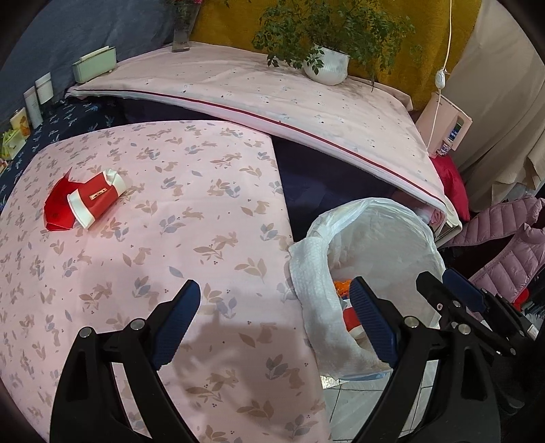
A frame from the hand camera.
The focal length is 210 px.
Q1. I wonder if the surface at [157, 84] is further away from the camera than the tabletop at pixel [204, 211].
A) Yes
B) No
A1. A)

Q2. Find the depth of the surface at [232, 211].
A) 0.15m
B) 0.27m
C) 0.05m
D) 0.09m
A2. B)

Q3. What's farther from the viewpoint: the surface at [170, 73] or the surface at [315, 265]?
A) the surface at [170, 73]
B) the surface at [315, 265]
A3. A)

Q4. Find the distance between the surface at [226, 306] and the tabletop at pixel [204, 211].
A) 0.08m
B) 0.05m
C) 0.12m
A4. C)

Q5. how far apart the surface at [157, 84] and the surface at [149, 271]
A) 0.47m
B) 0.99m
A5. A)

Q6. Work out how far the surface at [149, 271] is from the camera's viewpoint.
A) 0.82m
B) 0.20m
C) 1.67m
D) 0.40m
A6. B)

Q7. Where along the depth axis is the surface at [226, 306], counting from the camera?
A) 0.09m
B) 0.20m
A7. B)

